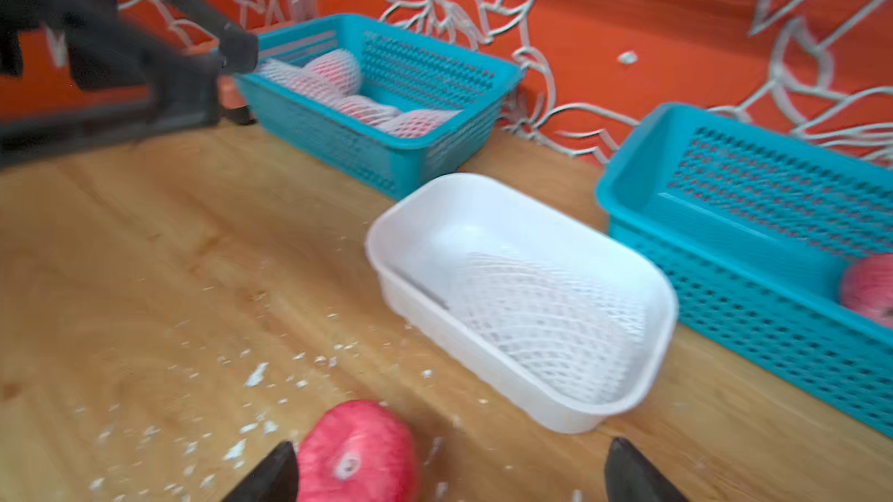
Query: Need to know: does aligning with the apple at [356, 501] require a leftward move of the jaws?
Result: Yes
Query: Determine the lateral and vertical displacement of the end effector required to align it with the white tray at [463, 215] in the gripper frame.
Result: You'd move 0.7 cm right and 7.3 cm down.
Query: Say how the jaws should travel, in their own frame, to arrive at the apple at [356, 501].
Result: Move the gripper 5.2 cm left, 11.1 cm down and 5.6 cm forward.
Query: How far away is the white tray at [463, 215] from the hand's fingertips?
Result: Distance is 34.6 cm.
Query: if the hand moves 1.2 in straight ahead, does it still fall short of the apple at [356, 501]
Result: Yes
